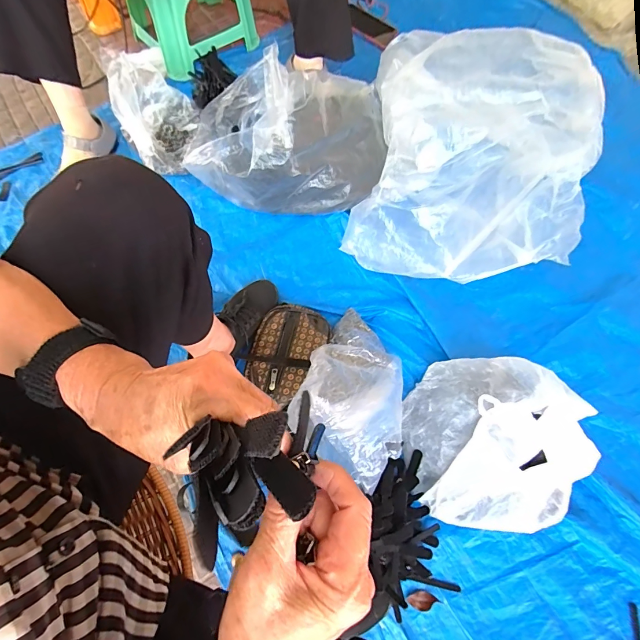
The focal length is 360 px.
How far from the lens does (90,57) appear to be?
3.002 ft

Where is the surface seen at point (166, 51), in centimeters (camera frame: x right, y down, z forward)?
(-35.6, -61.4, 84.5)

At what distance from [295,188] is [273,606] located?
0.726 meters

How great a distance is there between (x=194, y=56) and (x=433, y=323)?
0.826m

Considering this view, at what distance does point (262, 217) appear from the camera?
0.820 metres

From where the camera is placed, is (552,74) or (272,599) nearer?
(272,599)

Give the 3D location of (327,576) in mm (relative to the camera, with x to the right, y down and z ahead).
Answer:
(3, 128, 173)

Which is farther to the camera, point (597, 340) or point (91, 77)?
point (91, 77)

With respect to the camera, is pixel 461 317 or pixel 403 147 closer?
pixel 403 147

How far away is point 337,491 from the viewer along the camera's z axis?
0.201 metres

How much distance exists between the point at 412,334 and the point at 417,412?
0.166 meters

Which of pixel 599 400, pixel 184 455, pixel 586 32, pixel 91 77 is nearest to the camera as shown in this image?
pixel 184 455

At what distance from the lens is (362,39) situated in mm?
1009

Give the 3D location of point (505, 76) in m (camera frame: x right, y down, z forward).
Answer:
(0.326, -0.431, 0.706)

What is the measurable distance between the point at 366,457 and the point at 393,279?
39.0 cm

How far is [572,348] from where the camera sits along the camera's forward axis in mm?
763

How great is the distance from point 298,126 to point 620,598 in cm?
104.6

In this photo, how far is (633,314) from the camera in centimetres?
78.5

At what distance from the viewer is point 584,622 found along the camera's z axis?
0.608 metres

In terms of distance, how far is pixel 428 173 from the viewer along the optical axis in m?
0.680

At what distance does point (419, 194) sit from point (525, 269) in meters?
0.300

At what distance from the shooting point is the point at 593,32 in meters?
1.054

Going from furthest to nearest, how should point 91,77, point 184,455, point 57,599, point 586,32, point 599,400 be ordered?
point 586,32
point 91,77
point 599,400
point 57,599
point 184,455
